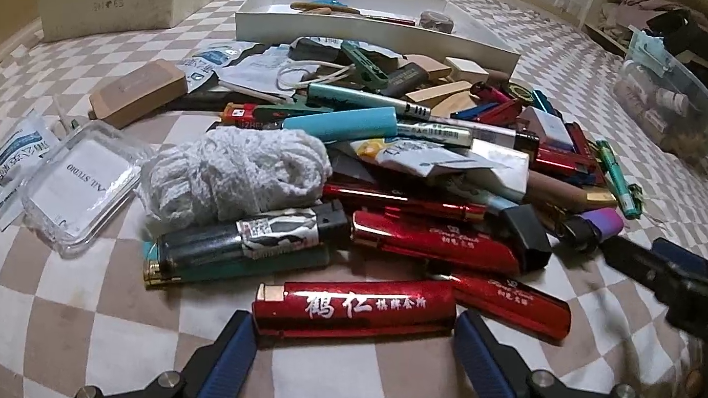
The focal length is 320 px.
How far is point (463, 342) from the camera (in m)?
0.105
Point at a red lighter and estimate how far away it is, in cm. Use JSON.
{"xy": [290, 308], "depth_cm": 10.8}
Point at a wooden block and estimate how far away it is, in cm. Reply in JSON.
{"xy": [433, 96], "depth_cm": 23.1}
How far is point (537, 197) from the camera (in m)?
0.173
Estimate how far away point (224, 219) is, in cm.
12.0
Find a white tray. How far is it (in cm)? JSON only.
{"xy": [265, 19], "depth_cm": 23.8}
